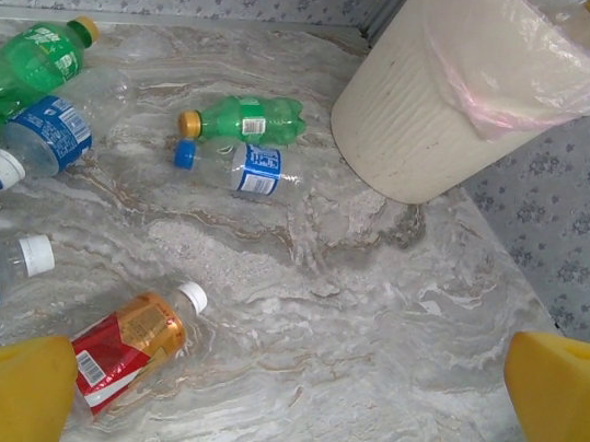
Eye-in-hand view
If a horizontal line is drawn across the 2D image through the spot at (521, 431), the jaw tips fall above it.
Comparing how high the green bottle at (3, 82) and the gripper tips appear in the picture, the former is higher.
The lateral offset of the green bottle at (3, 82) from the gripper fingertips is 25.9 centimeters left.
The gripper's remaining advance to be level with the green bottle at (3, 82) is 32.3 centimeters.
